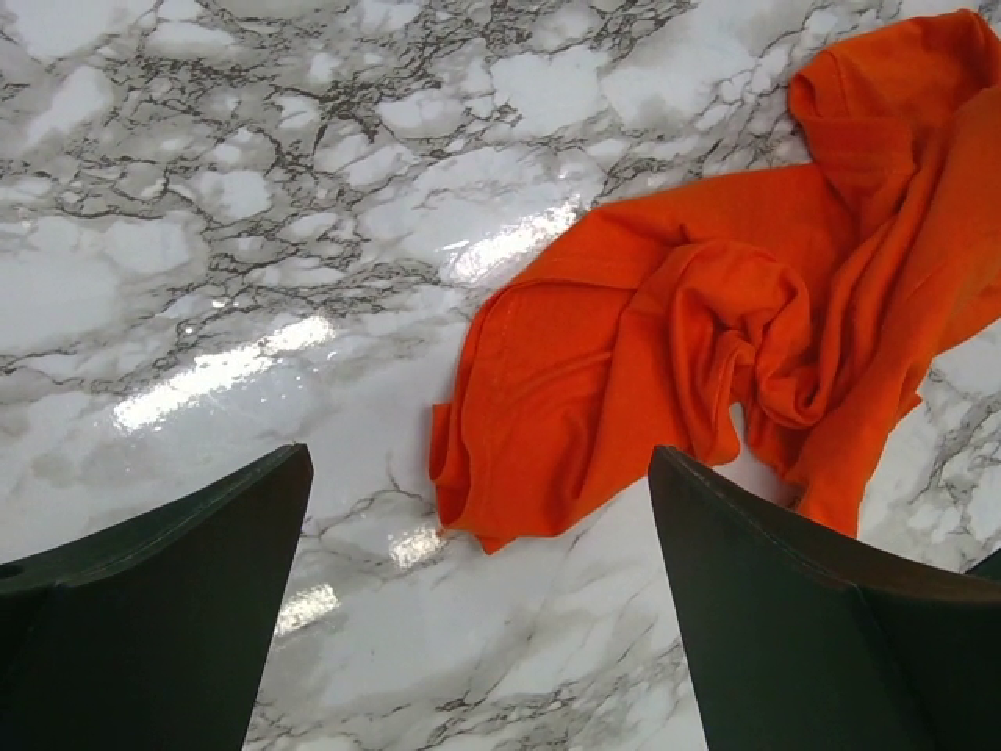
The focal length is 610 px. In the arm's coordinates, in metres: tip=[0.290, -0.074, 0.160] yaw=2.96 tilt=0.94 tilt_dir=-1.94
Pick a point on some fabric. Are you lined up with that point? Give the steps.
Fabric: pixel (798, 293)
Spot straight below the gripper: (412, 436)
Gap right in the picture ~ 0.182 m
Gap up in the picture ~ 0.070 m
Picture right, in the arm's axes = (cos(yaw), sin(yaw)) = (cos(2.96), sin(2.96)) = (-0.984, 0.181)
Picture up, in the arm's axes = (-sin(yaw), cos(yaw)) = (-0.181, -0.984)
Move = gap right * picture right + gap up * picture up = 0.182 * (-0.984, 0.181) + 0.070 * (-0.181, -0.984) = (-0.192, -0.036) m
New position = tip + move = (0.290, -0.074) + (-0.192, -0.036) = (0.098, -0.110) m
Distance to move = sqrt((-0.192)**2 + (-0.036)**2) = 0.195 m
Lined up (within 0.02 m)? 0.195 >= 0.02, so no
